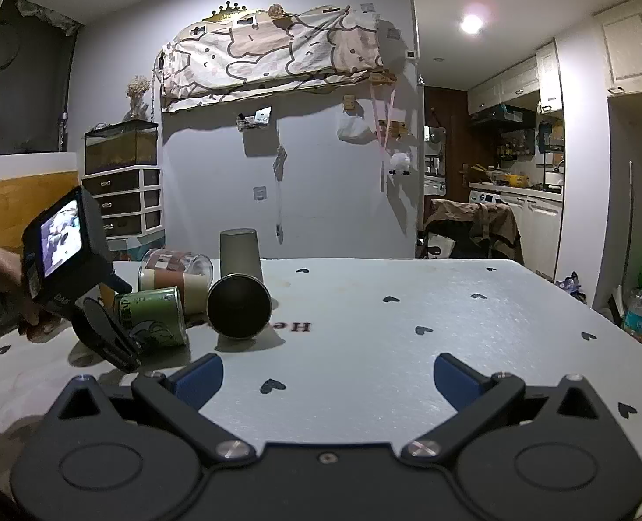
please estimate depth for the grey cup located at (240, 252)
Roughly 51.2 cm.

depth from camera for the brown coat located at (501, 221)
That's 127.0 cm.

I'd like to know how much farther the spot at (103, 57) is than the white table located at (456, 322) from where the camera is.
Approximately 74.5 cm.

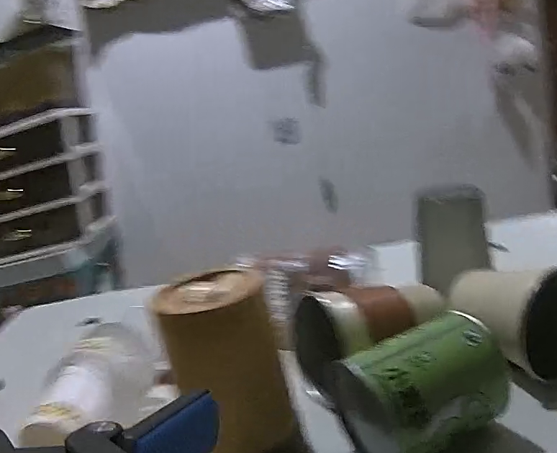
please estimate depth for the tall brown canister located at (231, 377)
Roughly 28.5 cm.

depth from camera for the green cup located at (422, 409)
That's 26.2 cm.

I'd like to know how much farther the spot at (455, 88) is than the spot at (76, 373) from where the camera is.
Approximately 88.7 cm.

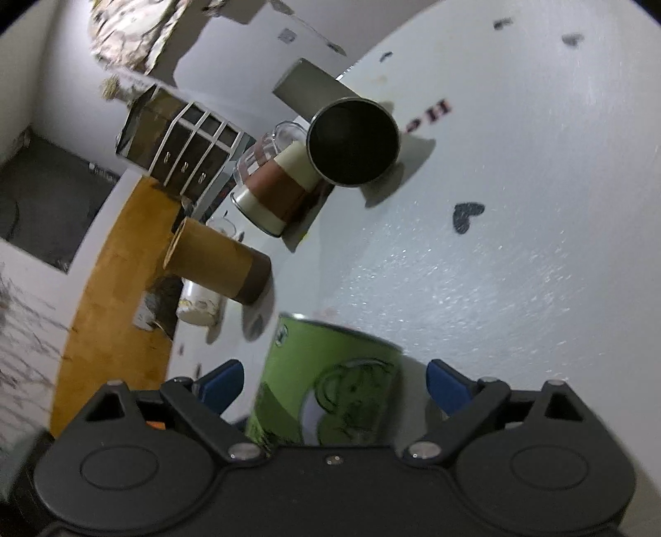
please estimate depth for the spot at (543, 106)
Roughly 15.9 cm.

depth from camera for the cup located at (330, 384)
That's 13.8 cm.

